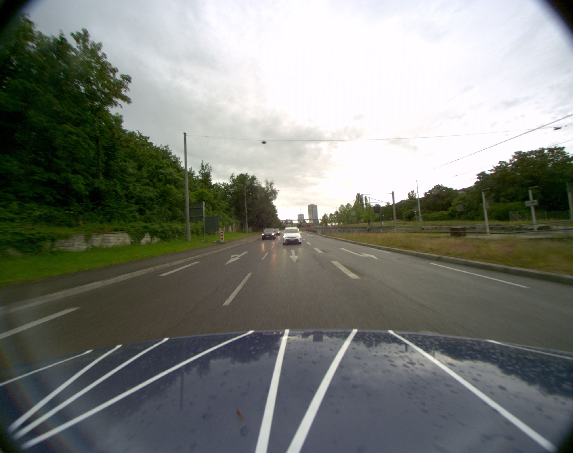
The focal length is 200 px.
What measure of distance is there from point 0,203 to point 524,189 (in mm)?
71125

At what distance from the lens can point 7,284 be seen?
5.95 m

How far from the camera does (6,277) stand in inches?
251

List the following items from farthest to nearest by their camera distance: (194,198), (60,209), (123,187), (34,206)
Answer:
(194,198)
(123,187)
(60,209)
(34,206)

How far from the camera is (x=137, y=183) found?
19053mm

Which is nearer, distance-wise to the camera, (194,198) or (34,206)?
(34,206)

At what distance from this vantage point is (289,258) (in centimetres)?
1079

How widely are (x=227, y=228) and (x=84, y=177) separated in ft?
83.3

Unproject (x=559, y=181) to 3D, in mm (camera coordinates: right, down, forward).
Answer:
(53072, -9302, 39254)

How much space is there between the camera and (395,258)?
1009 centimetres

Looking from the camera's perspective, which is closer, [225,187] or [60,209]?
[60,209]

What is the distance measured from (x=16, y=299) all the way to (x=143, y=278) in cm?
282

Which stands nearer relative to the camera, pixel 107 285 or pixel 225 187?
pixel 107 285

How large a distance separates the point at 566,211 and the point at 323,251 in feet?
196

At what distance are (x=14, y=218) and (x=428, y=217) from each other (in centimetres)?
8130

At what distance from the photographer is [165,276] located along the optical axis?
7746mm

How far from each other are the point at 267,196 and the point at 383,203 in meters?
42.8

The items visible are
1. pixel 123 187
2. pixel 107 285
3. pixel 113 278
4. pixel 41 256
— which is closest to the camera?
pixel 107 285

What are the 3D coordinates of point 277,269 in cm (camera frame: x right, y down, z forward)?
(-42, 163, 815)

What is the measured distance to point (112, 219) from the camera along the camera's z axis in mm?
15224

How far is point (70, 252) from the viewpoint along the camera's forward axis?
1098cm

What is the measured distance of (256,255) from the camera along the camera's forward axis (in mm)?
12137

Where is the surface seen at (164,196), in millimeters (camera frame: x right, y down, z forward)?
(-13768, -3651, 22486)
